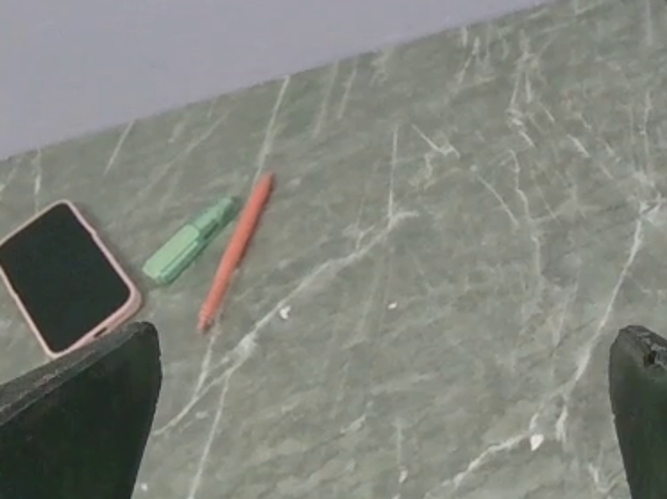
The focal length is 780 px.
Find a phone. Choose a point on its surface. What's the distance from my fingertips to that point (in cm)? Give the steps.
Where the fingertips would meet: pixel (382, 341), depth ≈ 14.9 cm
Phone: pixel (74, 292), depth ≈ 57.7 cm
Forward = object depth - fingertip depth = 57.7 - 14.9 = 42.8 cm
Right of the fingertips ≈ -24.7 cm
Down from the fingertips ≈ 1.8 cm
Total distance = √(forward² + right² + down²) = √(42.8² + (-24.7)² + 1.8²) = 49.4 cm
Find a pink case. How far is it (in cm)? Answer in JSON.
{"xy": [133, 301], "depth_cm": 56.1}
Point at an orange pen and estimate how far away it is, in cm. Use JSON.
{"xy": [263, 185], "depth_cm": 60.4}
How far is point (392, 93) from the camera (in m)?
0.65
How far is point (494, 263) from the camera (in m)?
0.52
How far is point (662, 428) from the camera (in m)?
0.12
